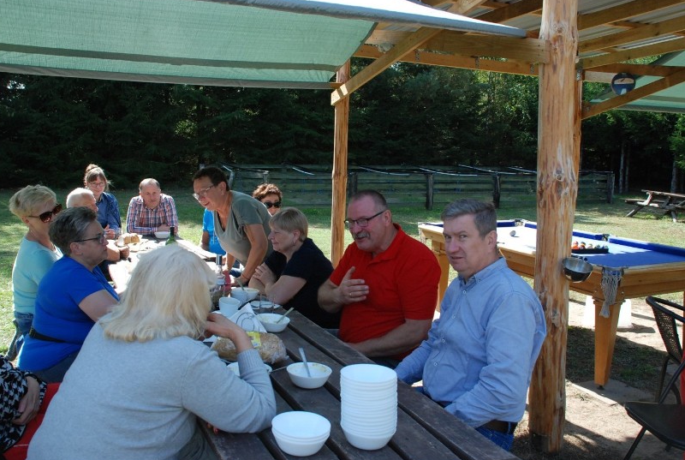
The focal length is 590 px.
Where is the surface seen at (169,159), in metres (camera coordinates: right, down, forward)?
(-5.85, -2.38, 19.92)

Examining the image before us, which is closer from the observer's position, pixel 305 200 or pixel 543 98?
pixel 543 98

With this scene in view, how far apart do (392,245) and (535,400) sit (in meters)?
1.31

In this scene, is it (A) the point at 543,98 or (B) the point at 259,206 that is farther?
(B) the point at 259,206

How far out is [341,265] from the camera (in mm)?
3653

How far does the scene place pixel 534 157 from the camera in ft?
77.1

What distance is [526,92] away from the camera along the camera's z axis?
941 inches

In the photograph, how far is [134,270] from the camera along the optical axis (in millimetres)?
1905

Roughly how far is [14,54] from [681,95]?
7.49 m

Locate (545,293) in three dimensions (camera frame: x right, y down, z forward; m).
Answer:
(1.17, 0.36, 3.38)

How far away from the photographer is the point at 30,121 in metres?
18.3

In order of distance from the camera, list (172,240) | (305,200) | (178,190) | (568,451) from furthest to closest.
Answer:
1. (178,190)
2. (305,200)
3. (172,240)
4. (568,451)

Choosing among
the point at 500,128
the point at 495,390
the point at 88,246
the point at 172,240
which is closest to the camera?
the point at 495,390

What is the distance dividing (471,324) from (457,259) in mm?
275

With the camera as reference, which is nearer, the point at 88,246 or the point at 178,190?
the point at 88,246

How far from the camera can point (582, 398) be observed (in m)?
4.32

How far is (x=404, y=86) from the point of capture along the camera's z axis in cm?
2301

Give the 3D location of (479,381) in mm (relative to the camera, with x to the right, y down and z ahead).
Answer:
(525, 580, 2249)

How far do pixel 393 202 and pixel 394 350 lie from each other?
43.4ft

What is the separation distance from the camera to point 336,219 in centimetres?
626

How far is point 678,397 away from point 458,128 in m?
21.4

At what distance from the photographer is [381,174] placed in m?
16.7

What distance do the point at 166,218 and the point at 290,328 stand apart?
386 cm
